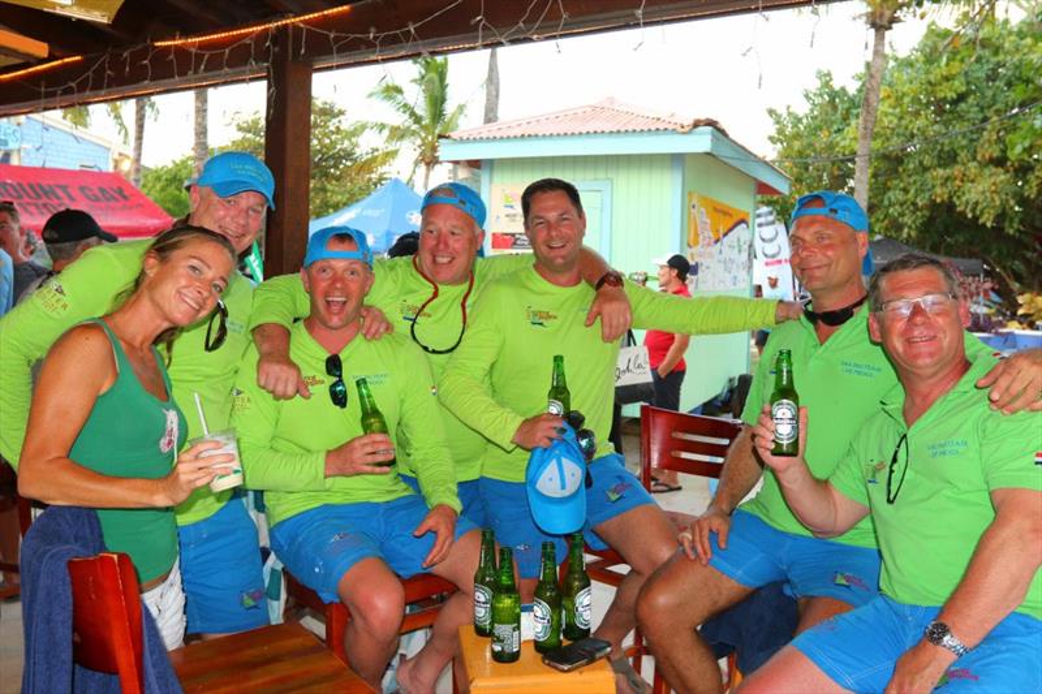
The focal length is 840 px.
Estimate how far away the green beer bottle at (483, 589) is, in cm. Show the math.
Edges: (489, 529), (481, 636)
Actual size ~ 35.5 cm
Size in pixels = sqrt((489 - 481)**2 + (636 - 529)**2) = 107 px
Depth = focal length * actual size / size in pixels = 840 * 35.5 / 107 = 278.7 cm
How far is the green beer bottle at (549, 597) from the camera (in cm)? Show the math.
Edges: (546, 540), (546, 654)
Actual size ~ 35.5 cm
Size in pixels = 654 - 540 = 114 px
Depth = focal length * actual size / size in pixels = 840 * 35.5 / 114 = 261.6 cm
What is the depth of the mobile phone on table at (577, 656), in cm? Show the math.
Edges: (546, 664), (609, 643)
Actual size ~ 19.9 cm
Size in pixels = sqrt((609 - 546)**2 + (664 - 643)**2) = 66 px
Depth = focal length * actual size / size in pixels = 840 * 19.9 / 66 = 253.3 cm
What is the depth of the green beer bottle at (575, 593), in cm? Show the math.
Edges: (577, 533), (577, 641)
Actual size ~ 36.8 cm
Size in pixels = 641 - 533 = 108 px
Depth = focal length * actual size / size in pixels = 840 * 36.8 / 108 = 286.2 cm
